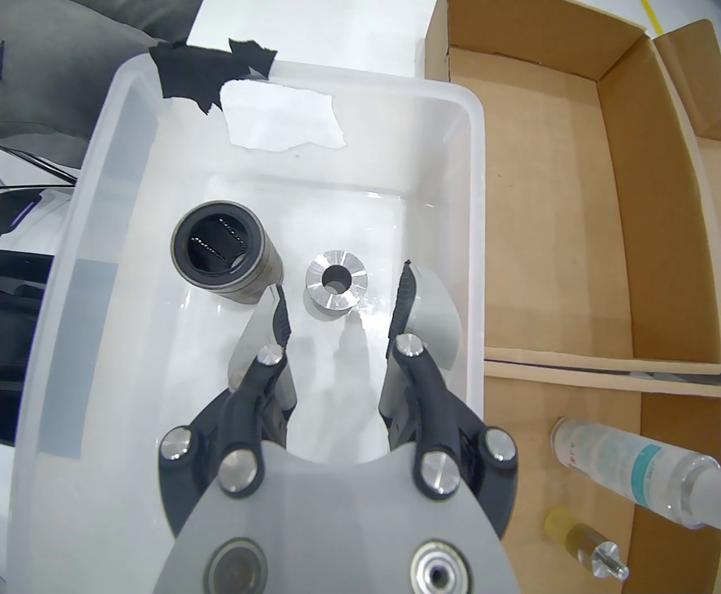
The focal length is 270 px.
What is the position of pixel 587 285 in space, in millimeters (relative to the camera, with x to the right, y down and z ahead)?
(211, 0, 232)

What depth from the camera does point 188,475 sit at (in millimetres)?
61

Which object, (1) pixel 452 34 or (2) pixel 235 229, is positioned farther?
(1) pixel 452 34

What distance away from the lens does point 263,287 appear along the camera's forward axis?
0.18 metres

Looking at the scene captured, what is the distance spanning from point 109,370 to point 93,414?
1.23 inches

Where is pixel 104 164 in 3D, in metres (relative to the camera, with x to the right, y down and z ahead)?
(-0.123, -0.060, 0.124)

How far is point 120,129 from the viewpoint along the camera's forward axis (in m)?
0.13

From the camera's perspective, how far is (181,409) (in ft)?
0.63

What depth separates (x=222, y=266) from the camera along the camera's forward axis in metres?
0.19

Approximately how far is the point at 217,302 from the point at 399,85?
19.1 centimetres

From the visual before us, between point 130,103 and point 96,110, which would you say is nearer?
point 130,103

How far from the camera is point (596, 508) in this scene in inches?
7.78

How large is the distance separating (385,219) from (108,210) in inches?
7.25

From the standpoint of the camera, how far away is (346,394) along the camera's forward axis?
205 mm

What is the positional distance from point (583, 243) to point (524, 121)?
0.444ft

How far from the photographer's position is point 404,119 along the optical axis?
0.16 m

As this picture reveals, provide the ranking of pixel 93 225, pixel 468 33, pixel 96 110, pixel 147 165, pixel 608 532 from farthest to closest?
pixel 96 110 > pixel 468 33 > pixel 608 532 > pixel 147 165 > pixel 93 225

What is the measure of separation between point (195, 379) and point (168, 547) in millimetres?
122

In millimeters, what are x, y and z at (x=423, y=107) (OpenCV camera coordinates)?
(39, -102, 150)

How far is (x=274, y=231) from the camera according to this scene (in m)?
0.22

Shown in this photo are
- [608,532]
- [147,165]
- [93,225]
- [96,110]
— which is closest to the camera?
[93,225]

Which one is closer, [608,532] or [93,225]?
[93,225]

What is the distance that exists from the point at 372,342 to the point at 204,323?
131mm
